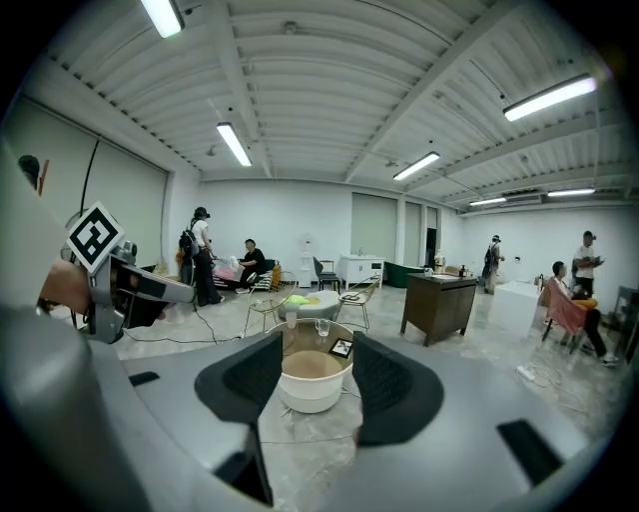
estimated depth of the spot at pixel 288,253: 141.7 inches.
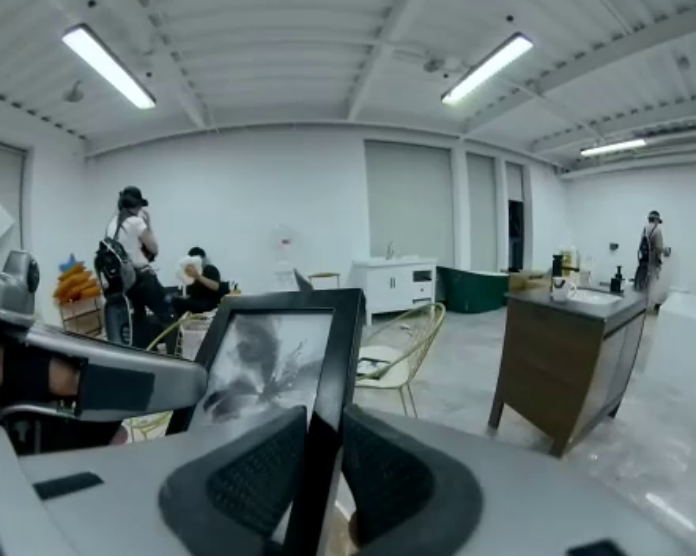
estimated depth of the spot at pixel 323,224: 118.9 inches.
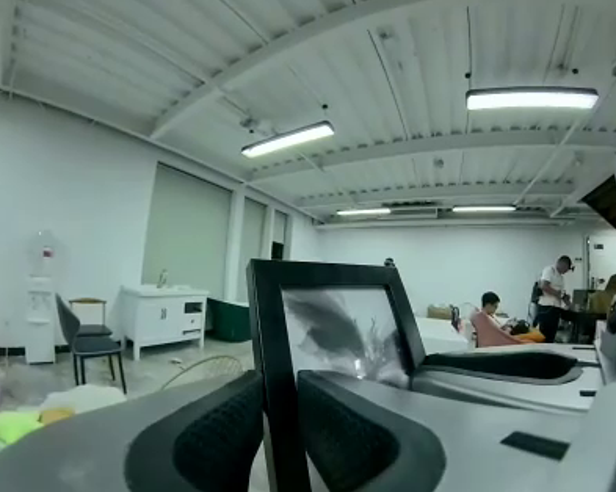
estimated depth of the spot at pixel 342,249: 222.4 inches.
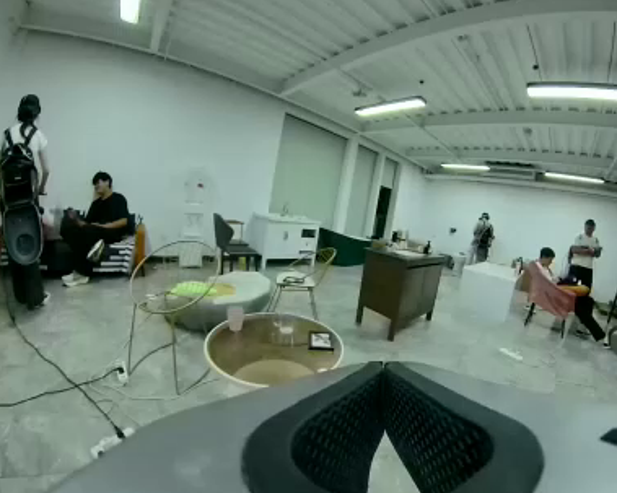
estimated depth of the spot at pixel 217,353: 38.6 inches.
